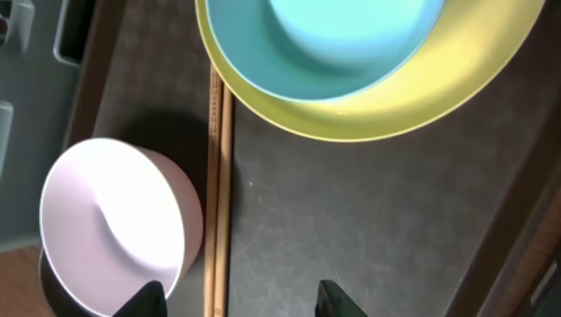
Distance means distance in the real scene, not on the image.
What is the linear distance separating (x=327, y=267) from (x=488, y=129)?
120 millimetres

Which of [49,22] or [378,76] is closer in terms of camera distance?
[378,76]

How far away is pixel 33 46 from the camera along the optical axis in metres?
0.268

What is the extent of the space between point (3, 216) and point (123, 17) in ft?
0.567

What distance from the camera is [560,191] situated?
0.226 m

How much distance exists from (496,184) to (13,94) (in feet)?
0.981

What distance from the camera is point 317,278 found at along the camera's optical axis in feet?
0.889

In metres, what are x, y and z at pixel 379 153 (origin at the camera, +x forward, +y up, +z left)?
(0.252, 0.003, -0.057)

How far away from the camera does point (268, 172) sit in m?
0.275

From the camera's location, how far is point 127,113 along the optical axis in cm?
30.6

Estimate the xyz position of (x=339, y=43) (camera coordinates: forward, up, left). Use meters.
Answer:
(0.250, 0.066, -0.033)

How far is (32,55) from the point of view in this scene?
0.882ft

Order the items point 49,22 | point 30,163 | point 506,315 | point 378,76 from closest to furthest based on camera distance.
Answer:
point 378,76 → point 506,315 → point 49,22 → point 30,163

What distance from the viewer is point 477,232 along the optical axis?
24.0 centimetres

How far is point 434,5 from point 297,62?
0.269 feet

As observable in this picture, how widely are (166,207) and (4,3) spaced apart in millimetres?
168

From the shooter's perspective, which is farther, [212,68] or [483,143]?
[212,68]

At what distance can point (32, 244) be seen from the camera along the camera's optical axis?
13.16 inches

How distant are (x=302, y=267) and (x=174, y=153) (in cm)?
11.7

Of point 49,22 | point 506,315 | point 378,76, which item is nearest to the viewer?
point 378,76

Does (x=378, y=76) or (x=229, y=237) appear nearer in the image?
(x=378, y=76)

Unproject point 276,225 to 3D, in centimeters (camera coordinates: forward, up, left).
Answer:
(27.6, -4.4, 0.3)

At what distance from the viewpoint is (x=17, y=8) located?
0.823 feet
